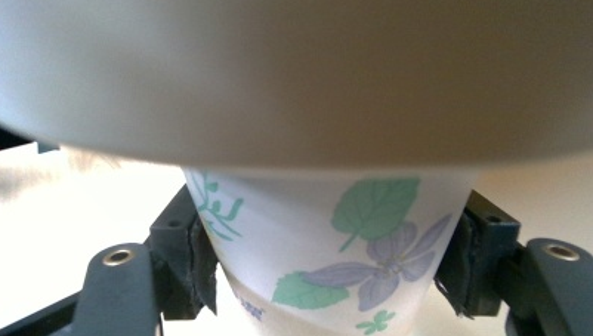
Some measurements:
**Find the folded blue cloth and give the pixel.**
I'd need a view that shows the folded blue cloth, and this one doesn't.

**Where in the image can you see a flowered paper cup?**
(327, 262)

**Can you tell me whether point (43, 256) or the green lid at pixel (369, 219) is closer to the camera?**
I can't find the green lid in this picture.

**Need depth of point (496, 247) from the camera. Give it in millimetres.**
72 mm

